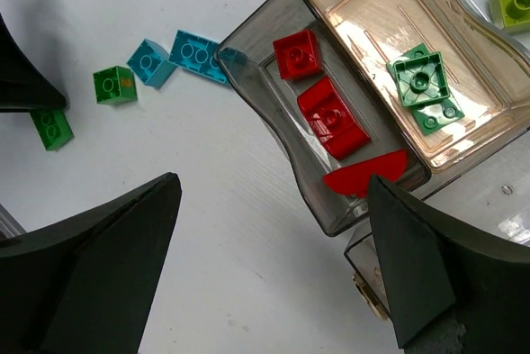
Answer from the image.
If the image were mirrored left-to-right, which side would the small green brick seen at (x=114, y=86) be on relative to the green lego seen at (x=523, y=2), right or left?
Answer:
right
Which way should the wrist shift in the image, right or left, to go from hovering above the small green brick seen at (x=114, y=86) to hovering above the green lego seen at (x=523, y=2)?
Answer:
right
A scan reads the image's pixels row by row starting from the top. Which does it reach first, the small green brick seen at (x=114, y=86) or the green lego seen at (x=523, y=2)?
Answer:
the green lego
